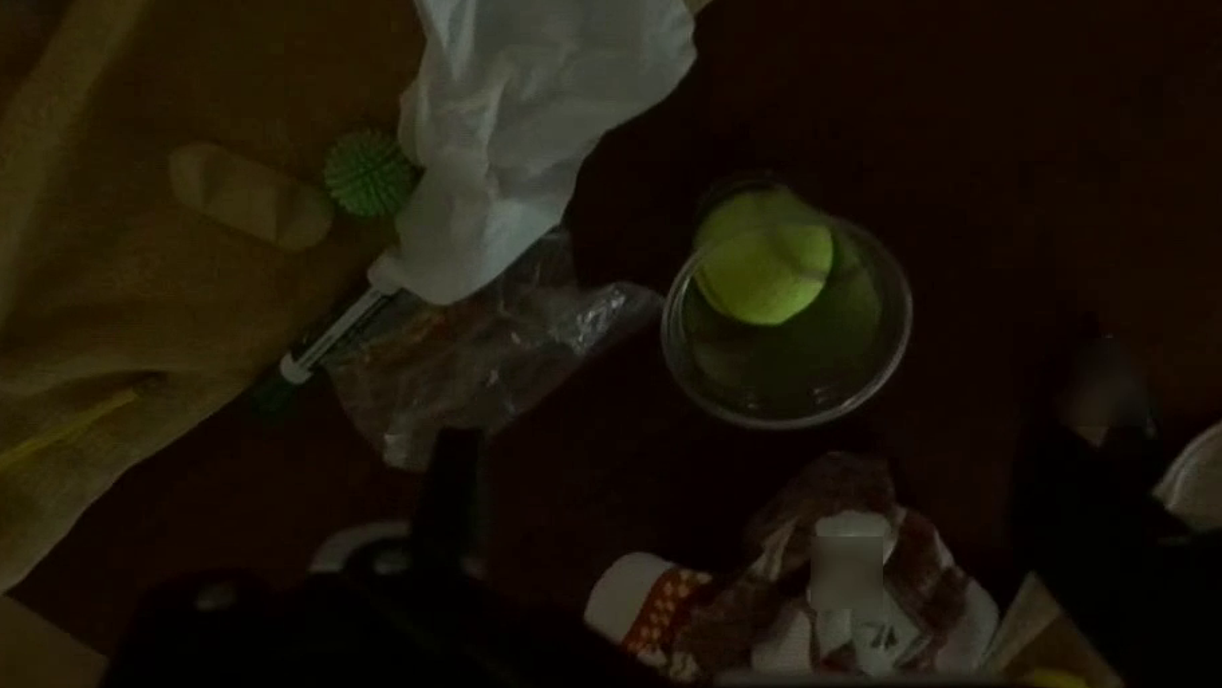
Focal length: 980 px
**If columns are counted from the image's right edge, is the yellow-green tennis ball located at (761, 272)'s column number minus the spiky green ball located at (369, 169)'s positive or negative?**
negative

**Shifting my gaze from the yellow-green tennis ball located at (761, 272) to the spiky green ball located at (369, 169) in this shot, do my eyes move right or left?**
left

